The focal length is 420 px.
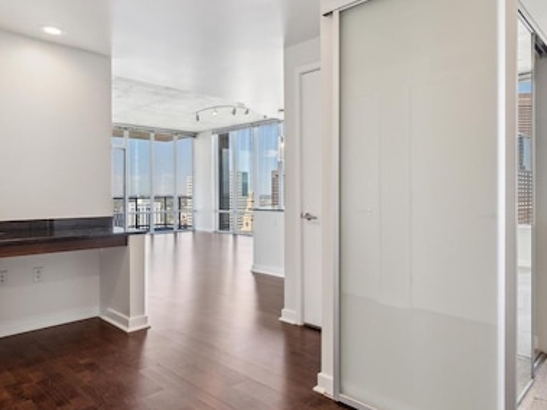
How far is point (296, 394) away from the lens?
8.51ft

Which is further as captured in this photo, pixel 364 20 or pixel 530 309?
pixel 530 309

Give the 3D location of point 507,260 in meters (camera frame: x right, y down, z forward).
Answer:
(1.06, 0.25, 1.82)

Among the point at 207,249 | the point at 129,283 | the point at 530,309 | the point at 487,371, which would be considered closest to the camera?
the point at 487,371

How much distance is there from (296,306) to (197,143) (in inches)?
370

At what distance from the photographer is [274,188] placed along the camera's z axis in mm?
10496

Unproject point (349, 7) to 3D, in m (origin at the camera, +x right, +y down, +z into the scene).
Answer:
(0.46, -1.18, 2.45)

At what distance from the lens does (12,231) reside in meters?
3.89

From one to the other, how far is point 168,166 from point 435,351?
433 inches

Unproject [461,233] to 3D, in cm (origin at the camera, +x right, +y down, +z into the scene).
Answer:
(91, 14, 197)

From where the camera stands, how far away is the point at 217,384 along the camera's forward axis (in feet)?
9.04

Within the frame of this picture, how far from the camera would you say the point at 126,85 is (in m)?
6.97

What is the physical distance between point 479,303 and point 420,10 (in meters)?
1.51

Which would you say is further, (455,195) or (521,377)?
(521,377)

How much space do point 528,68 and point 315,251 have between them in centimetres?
224

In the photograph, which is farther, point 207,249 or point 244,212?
point 244,212

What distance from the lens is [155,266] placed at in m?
7.15

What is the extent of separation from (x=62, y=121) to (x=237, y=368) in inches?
114

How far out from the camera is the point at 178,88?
20.2 feet

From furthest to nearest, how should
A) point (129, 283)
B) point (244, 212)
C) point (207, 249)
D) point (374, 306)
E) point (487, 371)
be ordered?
point (244, 212)
point (207, 249)
point (129, 283)
point (374, 306)
point (487, 371)

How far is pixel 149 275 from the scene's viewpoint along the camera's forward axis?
6.45 metres

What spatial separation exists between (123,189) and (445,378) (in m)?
10.4

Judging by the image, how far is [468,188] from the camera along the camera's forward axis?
1.94 metres
